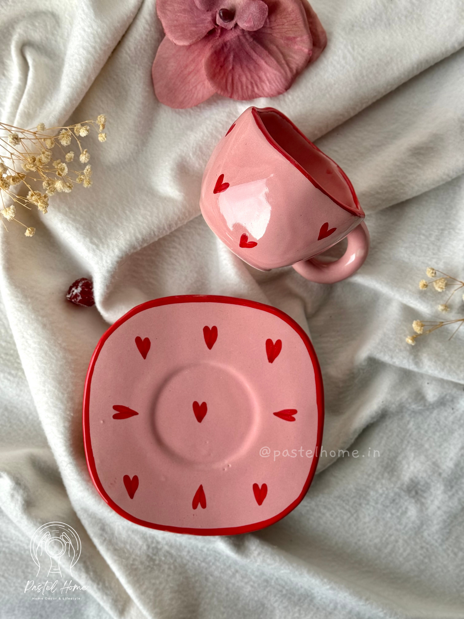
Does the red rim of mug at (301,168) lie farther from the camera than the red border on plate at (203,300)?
Nope
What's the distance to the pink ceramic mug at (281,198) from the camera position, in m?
Around 0.347 metres
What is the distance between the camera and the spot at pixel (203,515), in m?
Around 0.395 metres
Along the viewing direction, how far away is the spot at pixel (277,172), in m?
Around 0.345 metres
